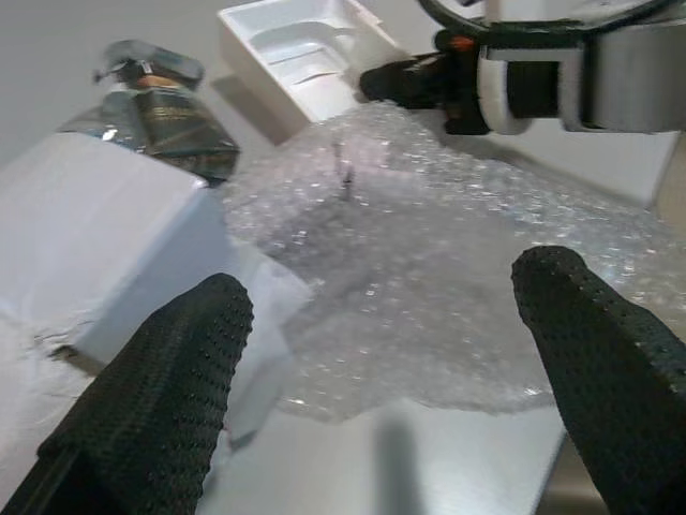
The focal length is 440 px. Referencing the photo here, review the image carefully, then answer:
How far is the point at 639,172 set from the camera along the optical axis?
280 mm

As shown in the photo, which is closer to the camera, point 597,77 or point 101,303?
point 101,303

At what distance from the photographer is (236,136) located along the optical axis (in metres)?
0.286

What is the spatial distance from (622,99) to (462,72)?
0.077 meters

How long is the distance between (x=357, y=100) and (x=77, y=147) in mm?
202

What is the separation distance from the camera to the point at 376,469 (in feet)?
0.544

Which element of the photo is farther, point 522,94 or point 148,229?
point 522,94

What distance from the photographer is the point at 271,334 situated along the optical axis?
0.154 meters

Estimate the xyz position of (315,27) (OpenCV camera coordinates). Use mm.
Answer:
(-24, -164, 311)

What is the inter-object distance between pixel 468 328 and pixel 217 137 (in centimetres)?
16.7

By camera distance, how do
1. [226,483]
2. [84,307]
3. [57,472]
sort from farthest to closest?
1. [226,483]
2. [84,307]
3. [57,472]

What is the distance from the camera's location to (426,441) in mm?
172

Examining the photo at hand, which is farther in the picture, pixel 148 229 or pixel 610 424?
pixel 148 229

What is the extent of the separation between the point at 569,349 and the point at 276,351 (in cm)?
10.7

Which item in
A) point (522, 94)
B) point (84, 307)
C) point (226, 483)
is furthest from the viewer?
point (522, 94)

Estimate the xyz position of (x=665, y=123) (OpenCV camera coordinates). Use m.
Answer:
(0.142, -0.060, 0.197)

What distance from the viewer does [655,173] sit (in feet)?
0.921

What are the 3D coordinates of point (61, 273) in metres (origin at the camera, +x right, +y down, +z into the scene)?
(-0.069, 0.003, 0.106)

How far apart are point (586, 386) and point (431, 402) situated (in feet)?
0.377

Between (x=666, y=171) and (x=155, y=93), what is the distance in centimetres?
31.8

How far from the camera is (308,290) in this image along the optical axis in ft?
0.622

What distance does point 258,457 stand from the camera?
16.5cm

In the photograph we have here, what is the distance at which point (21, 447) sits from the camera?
0.093 meters
